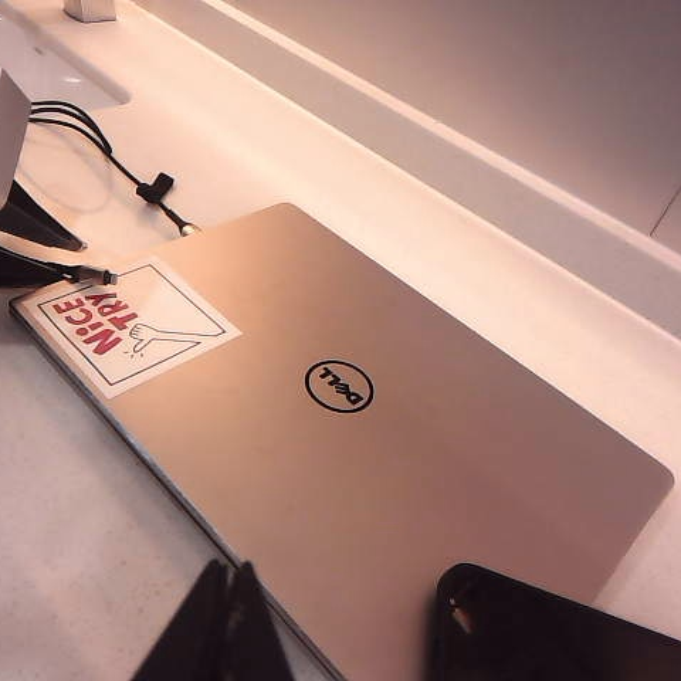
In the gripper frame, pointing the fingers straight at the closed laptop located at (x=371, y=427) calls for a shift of 46 millimeters right and 141 millimeters down.
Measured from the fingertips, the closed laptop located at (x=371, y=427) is 257 millimeters away.
